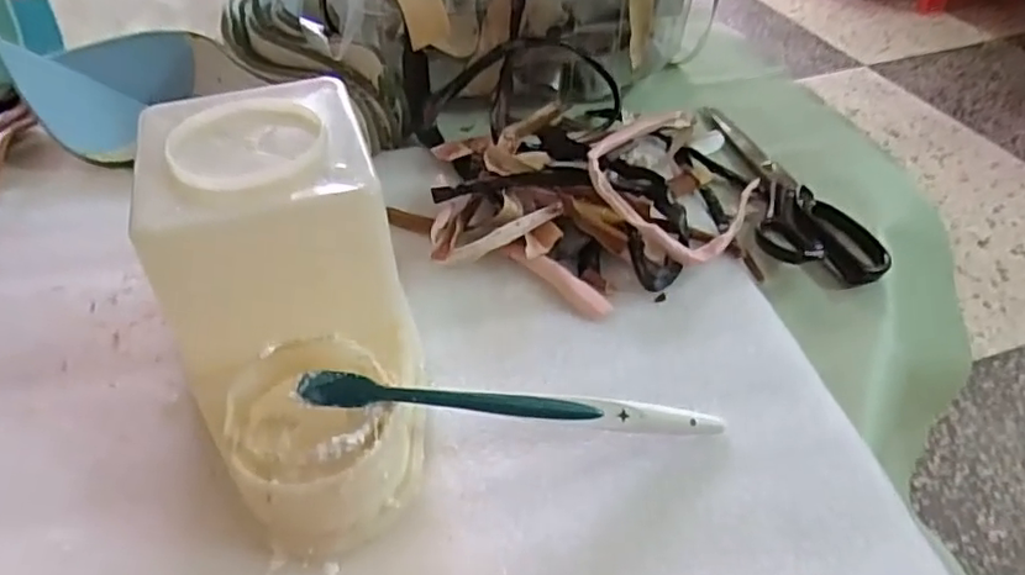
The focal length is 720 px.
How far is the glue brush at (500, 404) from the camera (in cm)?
30.9
